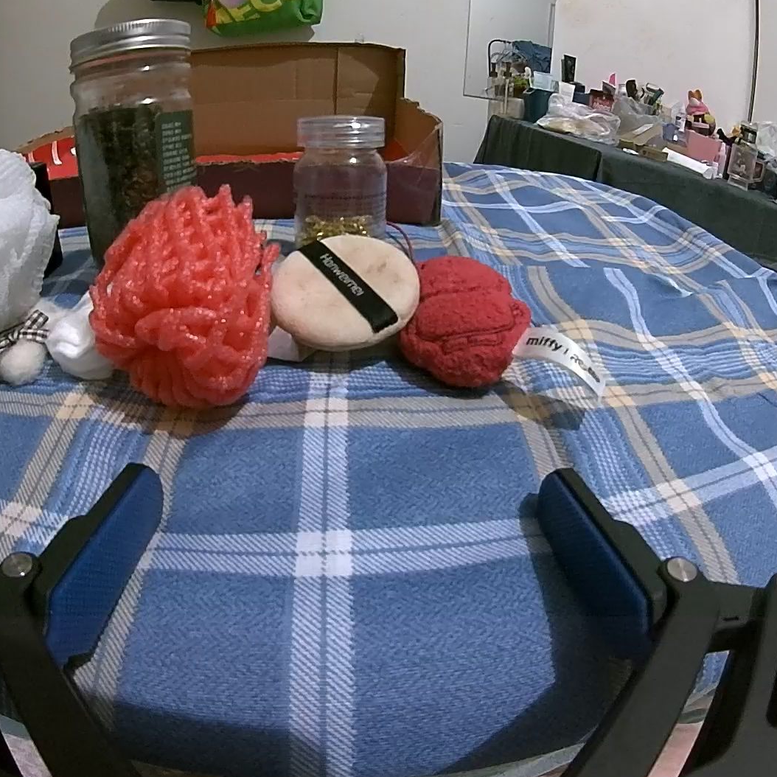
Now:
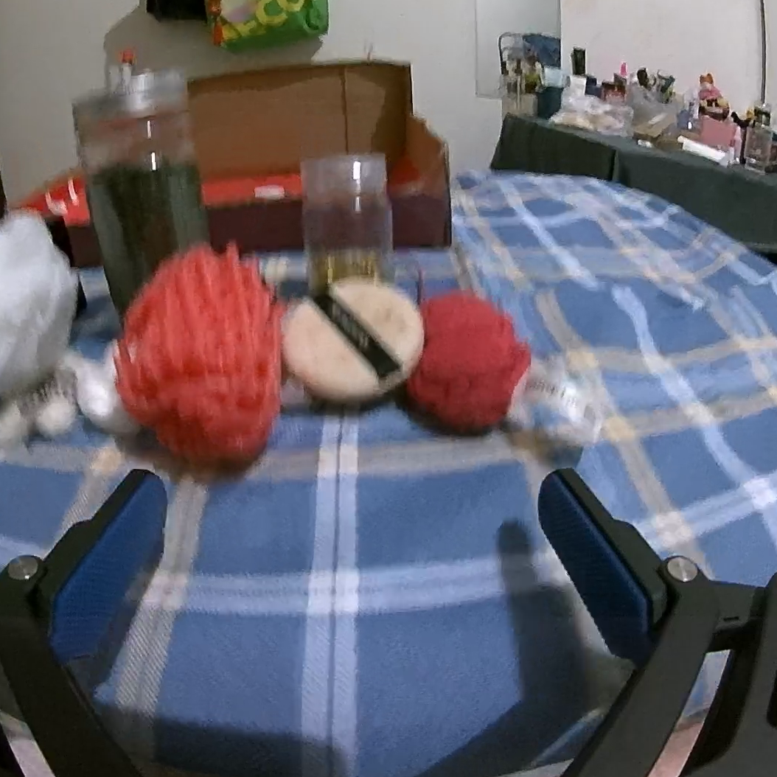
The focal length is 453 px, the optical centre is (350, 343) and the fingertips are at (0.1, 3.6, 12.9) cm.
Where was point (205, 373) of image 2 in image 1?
[191, 304]
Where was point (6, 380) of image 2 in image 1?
out of view
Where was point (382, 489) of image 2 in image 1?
[374, 443]
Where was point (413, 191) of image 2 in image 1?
[405, 163]
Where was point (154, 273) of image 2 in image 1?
[141, 211]
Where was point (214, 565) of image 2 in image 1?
[188, 521]
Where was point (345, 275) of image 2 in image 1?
[336, 233]
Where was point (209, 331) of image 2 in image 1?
[197, 262]
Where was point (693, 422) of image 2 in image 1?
[689, 397]
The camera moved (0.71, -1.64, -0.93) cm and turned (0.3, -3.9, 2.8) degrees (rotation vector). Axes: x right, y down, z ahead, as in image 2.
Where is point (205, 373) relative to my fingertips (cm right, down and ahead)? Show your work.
Same point in image 1: (191, 304)
Lens distortion: small
Without the rotation = (191, 304) rotated by (-0.3, 3.9, -2.8) degrees = (223, 314)
Disparity in y = 314 - 373 = -59 px
Pixels from centre = 314 - 343 = -29 px
Depth = (focal length * move down - pixels from centre * move ahead) / disparity = (453 * (-1.64) - (-29) * (-0.93)) / (-59) = (-742.92 - 26.97) / (-59) = -769.89 / (-59) = 13.0 cm
Right of the camera = (x - centre x) * depth / focal length = (205 - 350) * 13.0 / 453 = -4.2 cm
Down from the camera = (y - centre y) * depth / focal length = (373 - 343) * 13.0 / 453 = 0.9 cm
Offset = (right, down, depth) - fingertips = (-4.2, 0.9, 13.0) - (0.1, 3.6, 12.9) = (-4.3, -2.7, 0.1) cm
Would the fingertips close on that exact spot? no
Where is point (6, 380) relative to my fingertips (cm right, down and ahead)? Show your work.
Same point in image 1: out of view, so can't triangulate
Depth ~ 14.8 cm
Right of the camera ~ -14.3 cm
Down from the camera ~ 1.5 cm
Offset = (right, down, depth) - fingertips = (-14.3, 1.5, 14.8) - (0.1, 3.6, 12.9) = (-14.4, -2.1, 1.9) cm
Would the fingertips close on that exact spot? no
